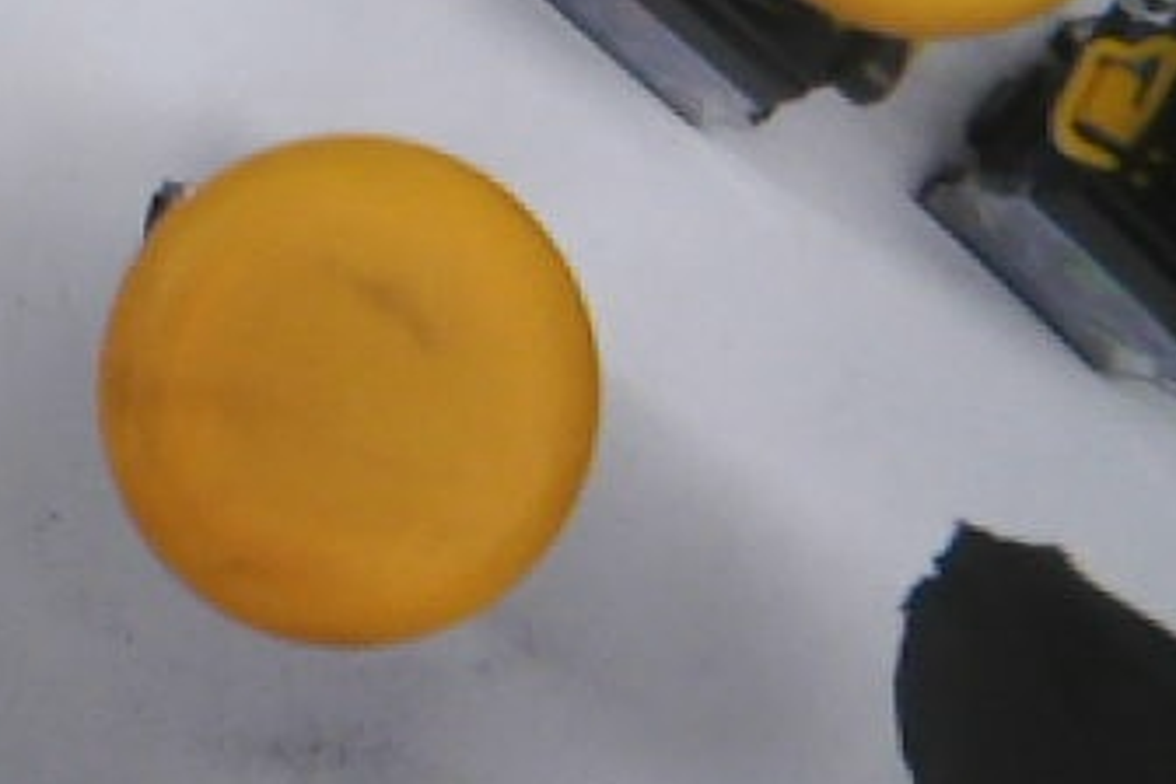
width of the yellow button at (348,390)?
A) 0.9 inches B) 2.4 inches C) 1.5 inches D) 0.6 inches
C

